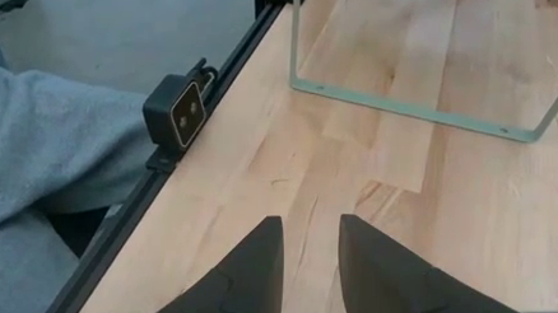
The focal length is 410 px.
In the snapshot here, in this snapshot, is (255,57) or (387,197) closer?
(387,197)

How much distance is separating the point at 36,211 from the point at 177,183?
377mm

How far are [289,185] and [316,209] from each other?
1.23 inches

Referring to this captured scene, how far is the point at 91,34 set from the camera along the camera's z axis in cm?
199.5

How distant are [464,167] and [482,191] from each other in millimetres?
26

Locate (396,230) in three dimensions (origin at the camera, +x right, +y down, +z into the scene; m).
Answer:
(0.089, 0.056, 0.311)

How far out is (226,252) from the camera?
0.982 feet

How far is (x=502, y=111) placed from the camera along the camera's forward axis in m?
0.40

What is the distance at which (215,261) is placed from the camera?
29.5 cm

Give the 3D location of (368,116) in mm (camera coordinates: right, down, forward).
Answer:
(84, -37, 390)

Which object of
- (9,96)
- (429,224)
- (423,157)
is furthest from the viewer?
(9,96)

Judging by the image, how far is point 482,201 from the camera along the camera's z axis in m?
0.33

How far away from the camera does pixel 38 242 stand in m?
0.55

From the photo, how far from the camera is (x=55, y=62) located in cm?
185.6

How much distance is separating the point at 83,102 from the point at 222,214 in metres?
0.45

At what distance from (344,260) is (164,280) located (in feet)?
0.72

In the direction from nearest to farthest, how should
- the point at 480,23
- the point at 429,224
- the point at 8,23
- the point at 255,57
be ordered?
1. the point at 429,224
2. the point at 255,57
3. the point at 480,23
4. the point at 8,23

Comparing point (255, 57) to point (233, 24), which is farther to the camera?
point (233, 24)

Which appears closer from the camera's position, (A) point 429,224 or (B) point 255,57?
(A) point 429,224

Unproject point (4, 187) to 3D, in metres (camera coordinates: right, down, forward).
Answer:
(-0.367, 0.042, 0.544)

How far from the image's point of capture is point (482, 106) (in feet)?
1.31

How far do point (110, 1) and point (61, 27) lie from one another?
29.7cm

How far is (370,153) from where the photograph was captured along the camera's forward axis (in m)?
0.36
